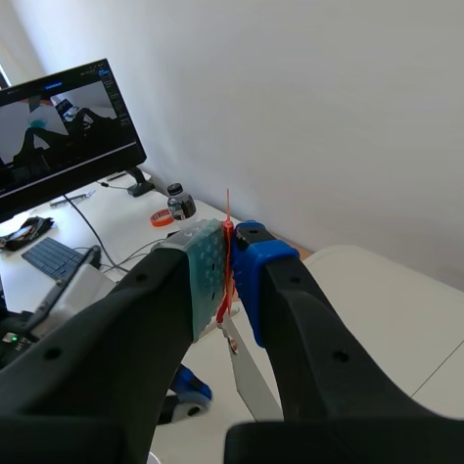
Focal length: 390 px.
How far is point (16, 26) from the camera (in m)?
2.455
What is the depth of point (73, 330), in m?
0.070
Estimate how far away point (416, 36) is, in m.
0.540
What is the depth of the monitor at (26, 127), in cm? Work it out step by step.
True size ≈ 35.5 cm
Opposite edges: (11, 87), (54, 196)
Size in pixels = √((54 - 11)² + (196 - 87)²) = 117 px
Distance from the camera = focal length × true size / size in pixels = 390 × 35.5 / 117 = 118.3 cm
